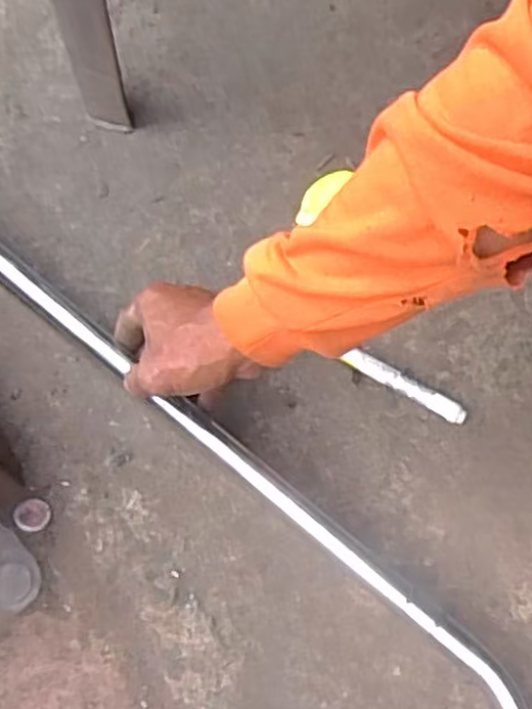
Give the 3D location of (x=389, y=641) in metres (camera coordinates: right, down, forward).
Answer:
(0.087, 0.203, 0.479)

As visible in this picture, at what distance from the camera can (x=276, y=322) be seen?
415 millimetres

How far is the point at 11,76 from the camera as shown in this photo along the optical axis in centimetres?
72.4

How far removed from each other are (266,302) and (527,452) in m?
0.25

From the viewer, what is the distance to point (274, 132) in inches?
26.60

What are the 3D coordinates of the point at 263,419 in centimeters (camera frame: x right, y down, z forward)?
(-0.1, 5.4, 55.8)

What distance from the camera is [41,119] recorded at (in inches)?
27.67

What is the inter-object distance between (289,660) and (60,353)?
29.5 cm

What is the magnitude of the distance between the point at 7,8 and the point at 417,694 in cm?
71.5

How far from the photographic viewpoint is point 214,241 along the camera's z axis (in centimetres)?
62.9

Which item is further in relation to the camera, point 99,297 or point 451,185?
point 99,297

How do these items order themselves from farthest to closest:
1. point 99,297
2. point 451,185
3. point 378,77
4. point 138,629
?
1. point 378,77
2. point 99,297
3. point 138,629
4. point 451,185

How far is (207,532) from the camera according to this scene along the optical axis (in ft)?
1.71

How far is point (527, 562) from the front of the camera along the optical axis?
1.628 ft

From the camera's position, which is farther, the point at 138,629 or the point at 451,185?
the point at 138,629

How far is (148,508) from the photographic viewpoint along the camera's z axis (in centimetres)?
53.0

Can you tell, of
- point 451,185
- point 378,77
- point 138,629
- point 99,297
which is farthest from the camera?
point 378,77

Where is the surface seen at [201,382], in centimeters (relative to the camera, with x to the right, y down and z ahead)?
(-4.0, 2.1, 46.0)

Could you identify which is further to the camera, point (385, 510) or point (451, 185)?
point (385, 510)

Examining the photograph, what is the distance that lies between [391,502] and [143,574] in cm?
18.8

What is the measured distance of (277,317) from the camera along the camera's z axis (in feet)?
1.35

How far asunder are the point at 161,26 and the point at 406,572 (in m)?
0.56

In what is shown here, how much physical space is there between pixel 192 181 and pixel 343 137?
0.453 feet
